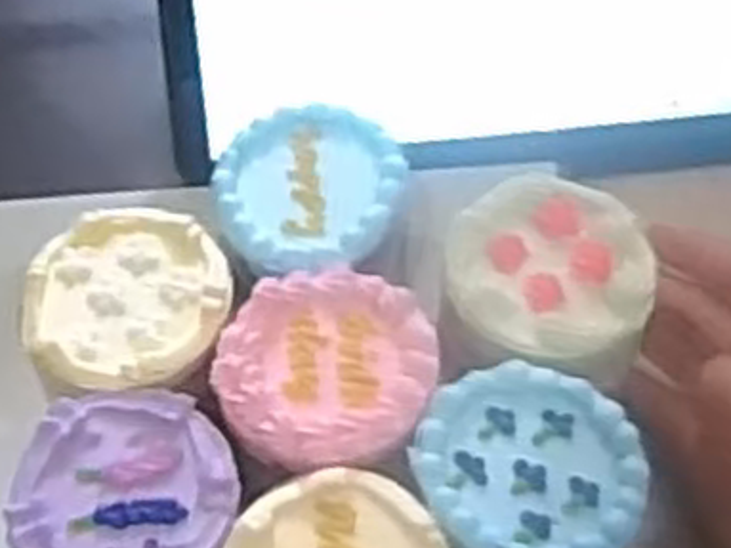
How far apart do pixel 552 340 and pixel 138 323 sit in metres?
0.11

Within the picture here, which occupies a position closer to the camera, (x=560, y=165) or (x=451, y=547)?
(x=451, y=547)

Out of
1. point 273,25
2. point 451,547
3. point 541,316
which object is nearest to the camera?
point 451,547

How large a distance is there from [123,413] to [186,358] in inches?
0.91

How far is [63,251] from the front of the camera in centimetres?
39.5

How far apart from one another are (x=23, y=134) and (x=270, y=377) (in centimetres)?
33.5

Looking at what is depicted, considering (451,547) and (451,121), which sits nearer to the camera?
(451,547)

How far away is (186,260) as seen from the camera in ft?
1.29

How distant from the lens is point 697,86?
0.49 m

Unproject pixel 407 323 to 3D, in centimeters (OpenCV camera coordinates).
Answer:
(1.1, 1.3, 37.9)

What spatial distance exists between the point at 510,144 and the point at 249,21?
101mm

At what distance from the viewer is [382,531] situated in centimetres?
34.8

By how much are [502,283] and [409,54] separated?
130 millimetres

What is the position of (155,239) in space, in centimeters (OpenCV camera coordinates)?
(-6.0, -1.0, 40.0)

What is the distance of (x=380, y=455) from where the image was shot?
36.0 cm

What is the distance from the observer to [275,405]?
0.36 metres

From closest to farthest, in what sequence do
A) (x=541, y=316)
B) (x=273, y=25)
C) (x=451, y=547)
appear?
1. (x=451, y=547)
2. (x=541, y=316)
3. (x=273, y=25)

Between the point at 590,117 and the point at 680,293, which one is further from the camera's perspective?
the point at 590,117

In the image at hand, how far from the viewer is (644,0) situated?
1.593 ft

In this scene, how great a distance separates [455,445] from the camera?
0.36 meters

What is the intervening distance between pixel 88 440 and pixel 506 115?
0.20 m

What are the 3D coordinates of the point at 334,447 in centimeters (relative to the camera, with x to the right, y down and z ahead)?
(-0.8, 4.4, 35.8)

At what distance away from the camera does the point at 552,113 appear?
0.49 meters
